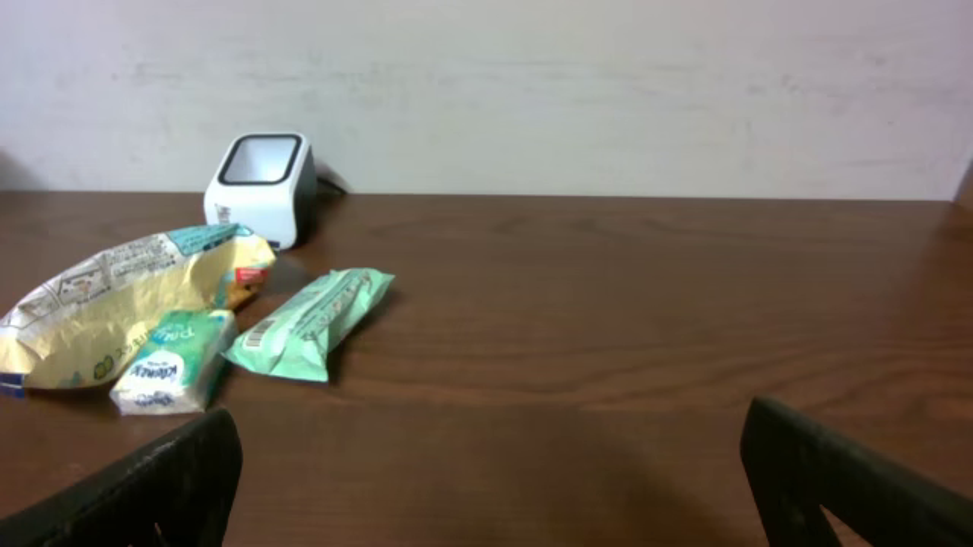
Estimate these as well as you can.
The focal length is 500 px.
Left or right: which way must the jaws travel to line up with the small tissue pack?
Left
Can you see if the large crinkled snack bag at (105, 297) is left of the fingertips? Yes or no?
Yes
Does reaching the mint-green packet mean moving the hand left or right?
Left
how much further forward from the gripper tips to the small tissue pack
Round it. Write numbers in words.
Eighteen centimetres
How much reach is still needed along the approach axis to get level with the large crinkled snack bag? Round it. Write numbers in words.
Twenty-one centimetres
